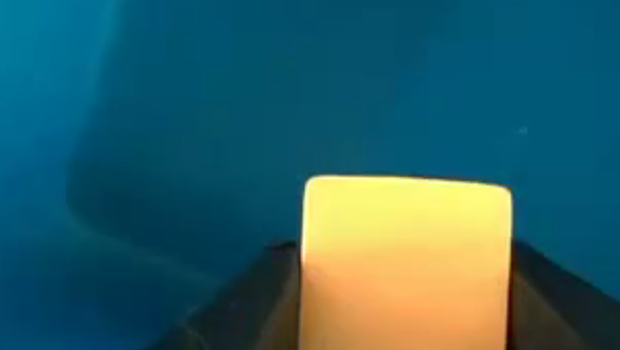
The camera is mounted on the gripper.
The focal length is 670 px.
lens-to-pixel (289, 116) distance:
20 cm.
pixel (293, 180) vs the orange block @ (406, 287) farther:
Pixel (293, 180).
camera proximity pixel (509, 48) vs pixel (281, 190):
Pixel (509, 48).
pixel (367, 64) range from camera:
19 cm.
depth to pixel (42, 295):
20 cm.
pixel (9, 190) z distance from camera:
19 cm.
